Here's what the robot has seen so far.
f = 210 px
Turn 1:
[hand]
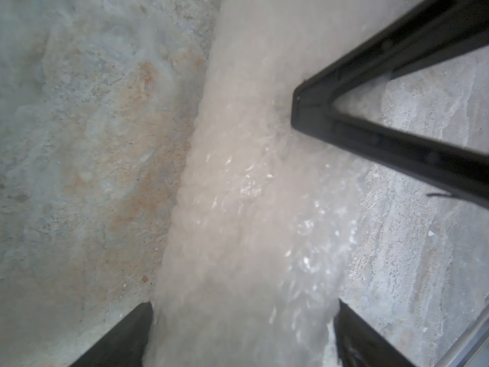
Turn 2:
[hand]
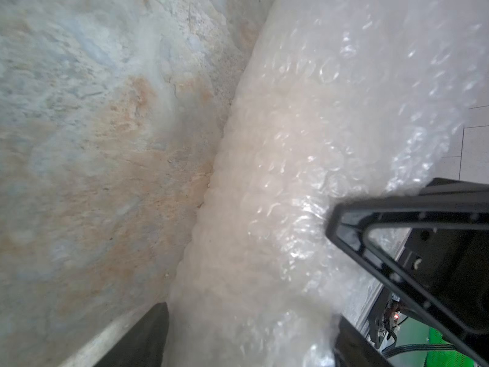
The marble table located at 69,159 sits 3.3 inches from the camera.
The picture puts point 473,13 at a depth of 2.6 inches.
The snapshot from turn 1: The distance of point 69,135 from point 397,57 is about 6.1 inches.
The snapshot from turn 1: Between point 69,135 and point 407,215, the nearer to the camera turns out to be point 69,135.
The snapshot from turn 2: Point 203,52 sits 4.5 inches from the camera.
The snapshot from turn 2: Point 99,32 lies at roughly 3.3 inches from the camera.
